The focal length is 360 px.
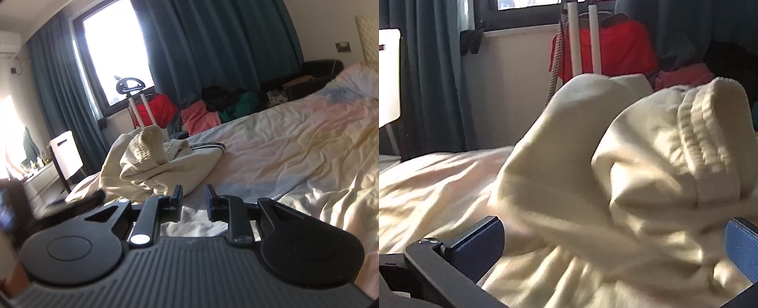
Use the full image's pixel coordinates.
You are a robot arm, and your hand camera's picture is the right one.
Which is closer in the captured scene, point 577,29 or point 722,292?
point 722,292

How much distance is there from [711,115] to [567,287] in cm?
20.6

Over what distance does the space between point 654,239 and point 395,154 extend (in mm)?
1747

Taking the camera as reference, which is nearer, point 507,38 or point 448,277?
point 448,277

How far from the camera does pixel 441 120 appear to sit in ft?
5.786

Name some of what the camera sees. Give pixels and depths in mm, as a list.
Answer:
- crumpled cream garment (660, 165): 312 mm

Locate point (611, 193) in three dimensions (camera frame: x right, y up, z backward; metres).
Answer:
(0.040, -0.037, -0.339)

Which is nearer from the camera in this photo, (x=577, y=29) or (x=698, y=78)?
(x=577, y=29)

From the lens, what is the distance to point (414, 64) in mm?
1698

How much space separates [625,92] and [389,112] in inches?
47.07

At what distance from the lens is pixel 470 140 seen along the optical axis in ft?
5.985

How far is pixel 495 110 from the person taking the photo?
1812 millimetres

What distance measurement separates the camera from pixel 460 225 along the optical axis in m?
0.410

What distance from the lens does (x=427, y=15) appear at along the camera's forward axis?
1.614m

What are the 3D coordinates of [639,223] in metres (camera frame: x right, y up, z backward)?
(0.062, -0.062, -0.314)

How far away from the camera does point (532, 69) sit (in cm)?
172.2

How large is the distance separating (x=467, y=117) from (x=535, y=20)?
588 millimetres

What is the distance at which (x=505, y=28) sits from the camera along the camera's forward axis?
5.686 feet
